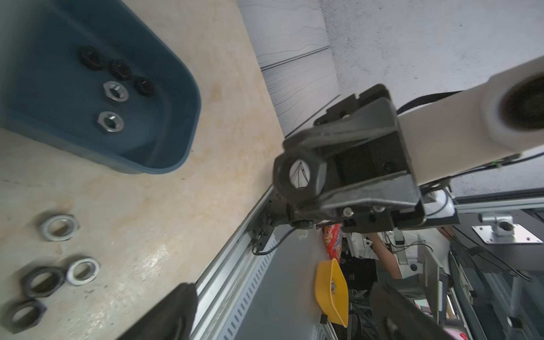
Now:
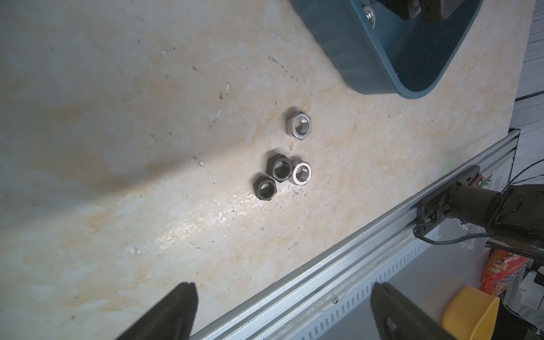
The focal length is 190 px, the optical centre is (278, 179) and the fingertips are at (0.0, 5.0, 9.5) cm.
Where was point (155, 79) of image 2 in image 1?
out of view
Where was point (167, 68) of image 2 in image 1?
out of view
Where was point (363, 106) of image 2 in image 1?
[149, 180]
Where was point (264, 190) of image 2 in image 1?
[25, 317]
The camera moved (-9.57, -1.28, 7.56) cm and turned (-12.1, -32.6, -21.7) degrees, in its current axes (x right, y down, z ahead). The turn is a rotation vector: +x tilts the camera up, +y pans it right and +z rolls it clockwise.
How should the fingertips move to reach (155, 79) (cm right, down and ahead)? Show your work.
Match in image 1: out of view, so can't triangulate
Depth by eye ≈ 13.9 cm
Right of the camera ≈ -9.0 cm
Down from the camera ≈ -6.9 cm
From the fingertips = (right, down, depth) - fingertips = (-9.0, -6.9, 13.9) - (0.0, 5.0, 9.5) = (-9.0, -11.9, 4.4) cm
Between the fingers? no
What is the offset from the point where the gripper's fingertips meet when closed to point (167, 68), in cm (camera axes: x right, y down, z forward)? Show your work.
Match in image 1: out of view, so can't triangulate
Depth by eye ≈ 14.1 cm
Right of the camera ≈ -8.2 cm
Down from the camera ≈ -7.8 cm
From the fingertips = (right, down, depth) - fingertips = (-8.2, -7.8, 14.1) - (0.0, 5.0, 9.5) = (-8.2, -12.8, 4.6) cm
Between the fingers? no
